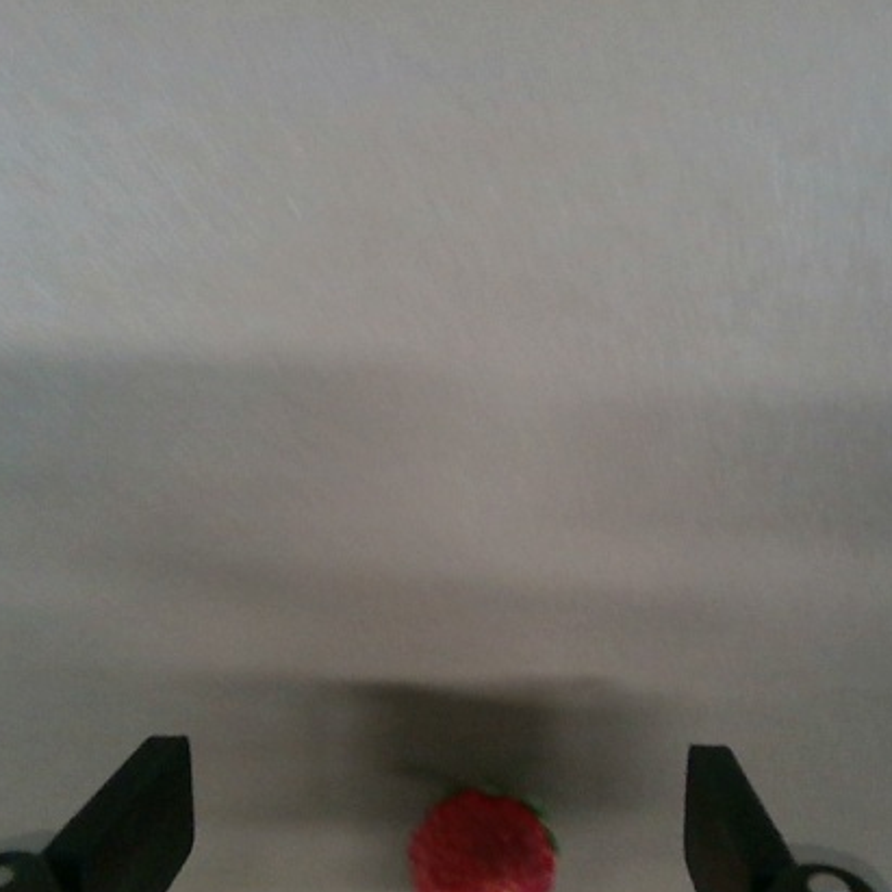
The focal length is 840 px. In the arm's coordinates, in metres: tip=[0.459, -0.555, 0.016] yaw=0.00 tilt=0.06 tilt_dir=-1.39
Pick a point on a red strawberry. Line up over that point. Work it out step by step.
Red strawberry: at (482, 849)
Spot straight below the gripper: (445, 739)
Gap right in the picture ≈ 0.008 m
Gap up in the picture ≈ -0.017 m
Picture right, in the arm's axes = (cos(yaw), sin(yaw)) = (cos(0.00), sin(0.00)) = (1.000, 0.000)
Picture up, in the arm's axes = (-sin(yaw), cos(yaw)) = (0.000, 1.000)
Move = gap right × picture right + gap up × picture up = 0.008 × (1.000, 0.000) + (-0.017) × (0.000, 1.000) = (0.008, -0.017) m
Goal = tip + move = (0.459, -0.555) + (0.008, -0.017) = (0.467, -0.572) m
Length of the move = √(0.008² + (-0.017)²) = 0.019 m
Lined up already (within 0.02 m)? 0.019 < 0.02, so yes
